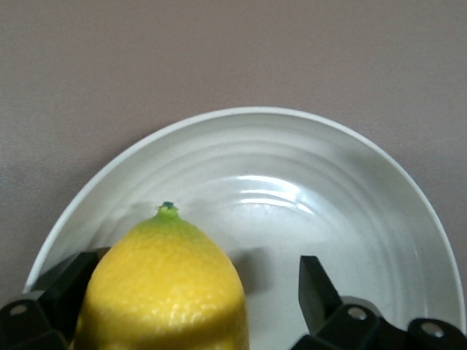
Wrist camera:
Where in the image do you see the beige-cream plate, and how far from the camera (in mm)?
(x=333, y=192), 167 millimeters
